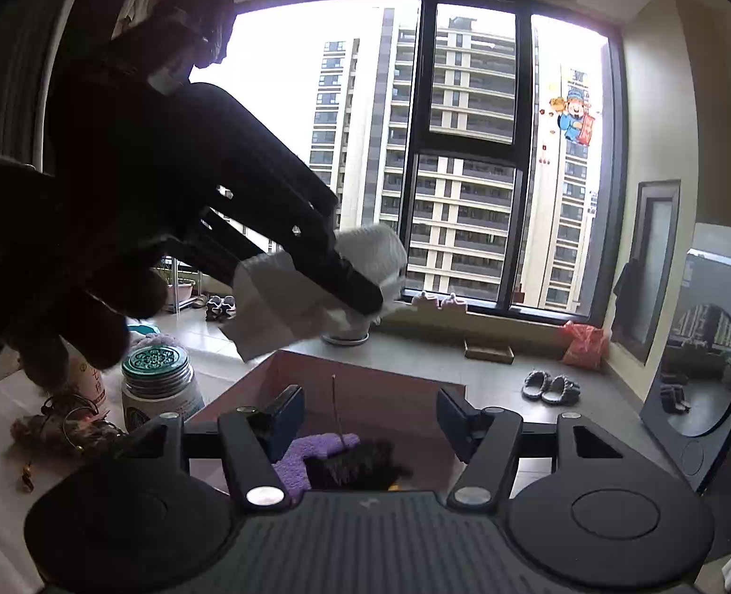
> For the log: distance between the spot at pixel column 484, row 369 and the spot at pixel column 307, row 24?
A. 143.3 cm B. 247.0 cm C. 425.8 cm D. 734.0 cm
B.
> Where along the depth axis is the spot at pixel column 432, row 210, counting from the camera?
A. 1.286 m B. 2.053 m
B.
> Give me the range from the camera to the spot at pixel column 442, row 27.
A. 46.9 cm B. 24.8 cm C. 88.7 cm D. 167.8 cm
D.
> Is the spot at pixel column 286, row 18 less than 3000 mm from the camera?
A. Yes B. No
A.
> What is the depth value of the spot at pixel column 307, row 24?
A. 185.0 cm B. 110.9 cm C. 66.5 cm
A.
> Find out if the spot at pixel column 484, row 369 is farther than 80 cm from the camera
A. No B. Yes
B.
